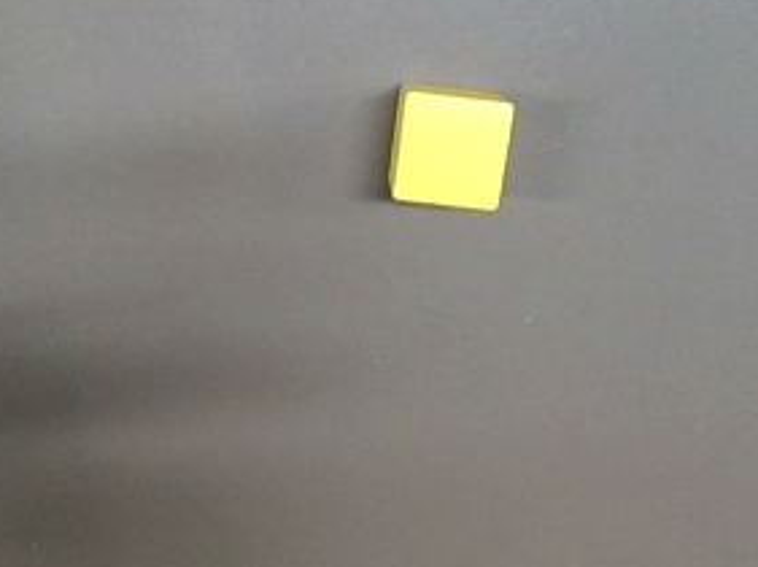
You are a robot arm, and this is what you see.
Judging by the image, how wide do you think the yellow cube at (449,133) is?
5.0 centimeters, roughly.
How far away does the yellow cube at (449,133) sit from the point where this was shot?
About 47.1 centimeters from the camera.
